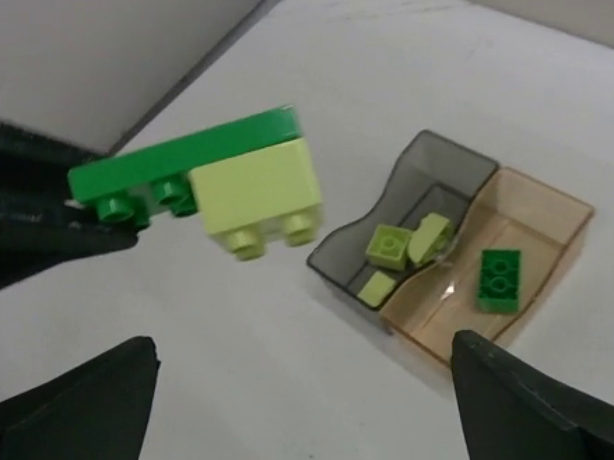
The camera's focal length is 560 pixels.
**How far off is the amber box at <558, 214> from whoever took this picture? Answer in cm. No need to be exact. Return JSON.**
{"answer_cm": 43}

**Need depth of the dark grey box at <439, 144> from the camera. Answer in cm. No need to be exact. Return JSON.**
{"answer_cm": 48}

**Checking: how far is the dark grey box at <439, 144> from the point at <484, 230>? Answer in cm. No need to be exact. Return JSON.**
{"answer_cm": 8}

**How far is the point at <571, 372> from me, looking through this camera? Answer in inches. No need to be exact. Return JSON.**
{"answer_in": 16}

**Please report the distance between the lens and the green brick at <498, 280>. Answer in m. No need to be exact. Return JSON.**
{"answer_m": 0.43}

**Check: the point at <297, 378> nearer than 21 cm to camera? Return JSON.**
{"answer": false}

